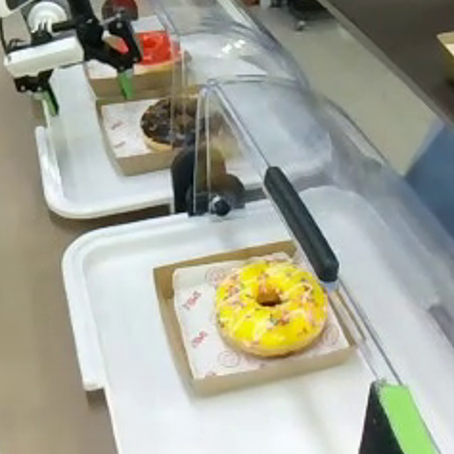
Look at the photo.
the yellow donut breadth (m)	0.089
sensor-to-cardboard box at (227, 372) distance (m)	0.538
